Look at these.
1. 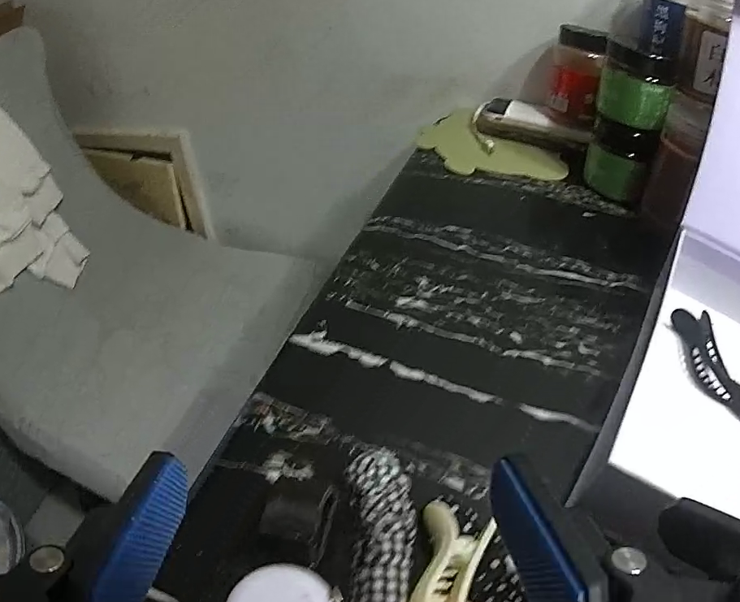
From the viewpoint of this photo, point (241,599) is 7.0 inches away.
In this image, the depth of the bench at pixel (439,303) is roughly 13.9 inches.
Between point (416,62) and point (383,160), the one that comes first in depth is point (416,62).
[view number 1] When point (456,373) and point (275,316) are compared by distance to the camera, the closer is point (456,373).
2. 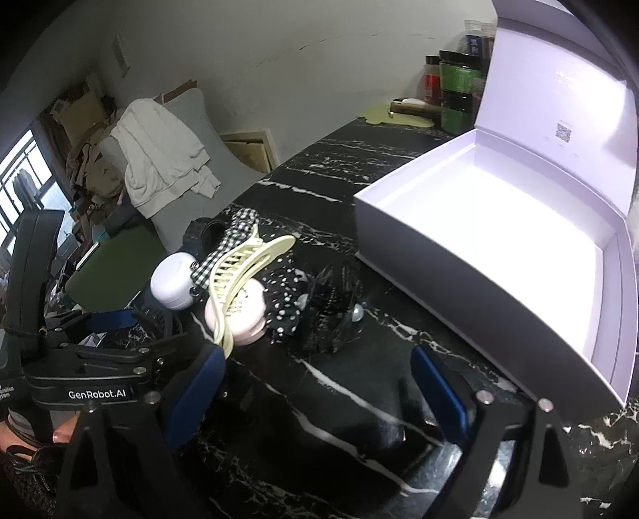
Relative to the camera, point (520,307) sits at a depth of 3.4 inches.
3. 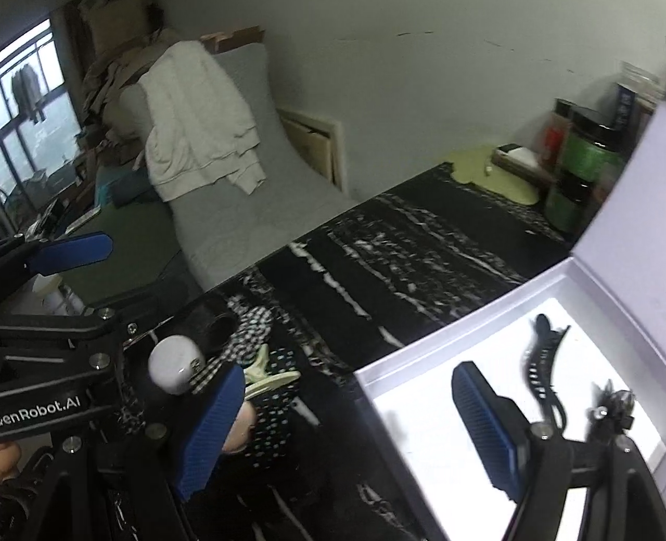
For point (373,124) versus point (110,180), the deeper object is point (110,180).
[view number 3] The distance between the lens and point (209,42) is 33.0 inches.
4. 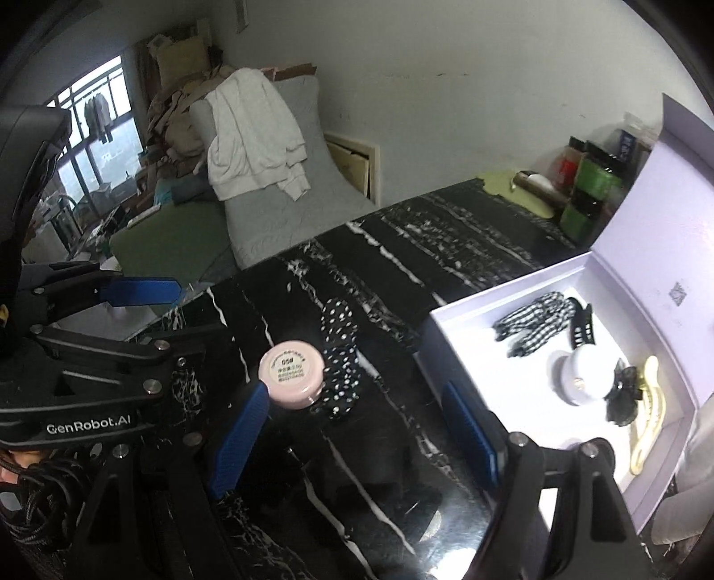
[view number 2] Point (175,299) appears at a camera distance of 6.8 inches.
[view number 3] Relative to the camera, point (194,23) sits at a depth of 51.9 inches.
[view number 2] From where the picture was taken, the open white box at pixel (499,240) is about 6.8 inches away.
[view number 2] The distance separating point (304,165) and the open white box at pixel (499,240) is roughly 10.3 inches.
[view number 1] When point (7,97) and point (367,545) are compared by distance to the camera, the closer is point (367,545).
